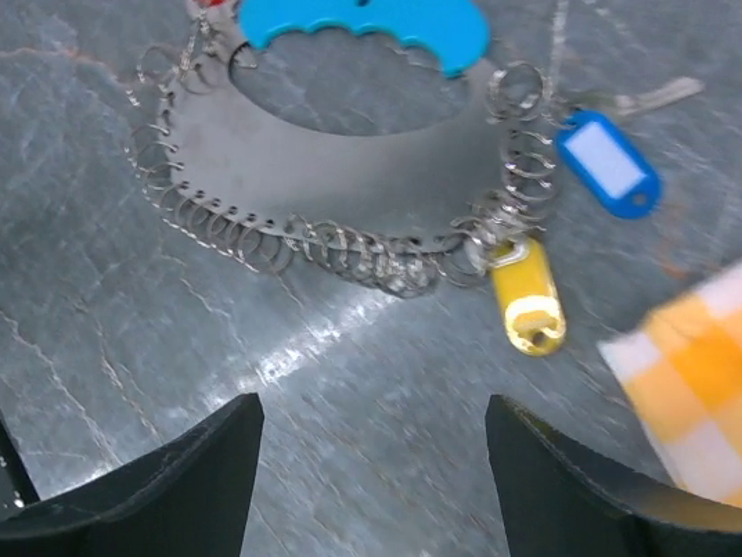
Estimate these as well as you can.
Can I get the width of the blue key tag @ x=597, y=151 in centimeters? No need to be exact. 2 centimeters
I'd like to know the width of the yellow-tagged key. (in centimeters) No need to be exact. 2 centimeters
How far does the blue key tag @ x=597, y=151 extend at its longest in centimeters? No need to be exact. 5 centimeters
